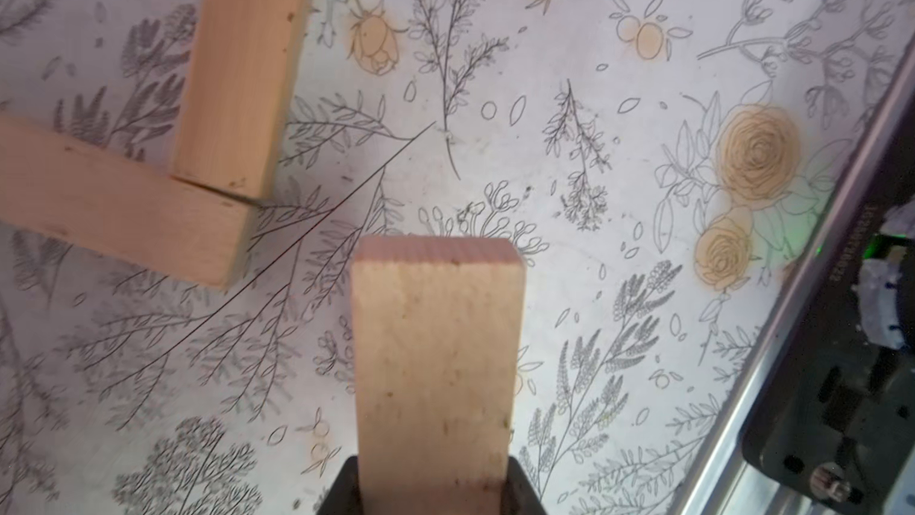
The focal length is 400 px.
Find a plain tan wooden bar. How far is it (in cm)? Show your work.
Position in the image: (436, 368)
Edge pixels: (356, 412), (512, 412)
Size in the image = 512 - 356 = 156 px
Actual size ≈ 2.8 cm
Distance from the camera = focal length * actual size / size in the image = 400 * 2.8 / 156 = 7.2 cm
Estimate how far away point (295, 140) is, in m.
0.142
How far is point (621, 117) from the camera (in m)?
0.157
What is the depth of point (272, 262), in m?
0.146
